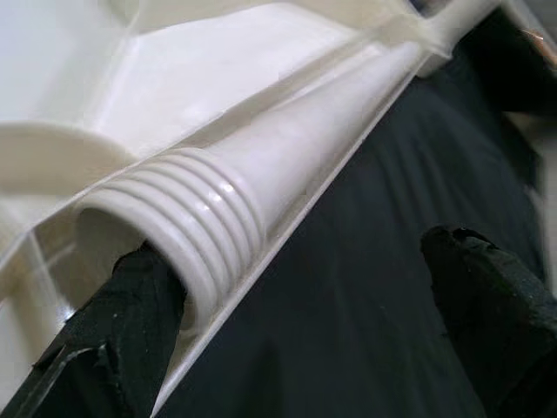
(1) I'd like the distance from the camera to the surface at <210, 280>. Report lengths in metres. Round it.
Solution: 0.08m
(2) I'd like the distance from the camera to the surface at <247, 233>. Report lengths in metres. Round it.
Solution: 0.09m
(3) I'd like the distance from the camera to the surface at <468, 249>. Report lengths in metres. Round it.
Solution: 0.08m
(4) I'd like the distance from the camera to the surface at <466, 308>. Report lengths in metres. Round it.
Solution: 0.08m
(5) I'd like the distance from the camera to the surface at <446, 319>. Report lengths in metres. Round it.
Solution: 0.09m
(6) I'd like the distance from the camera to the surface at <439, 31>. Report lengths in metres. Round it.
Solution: 0.38m
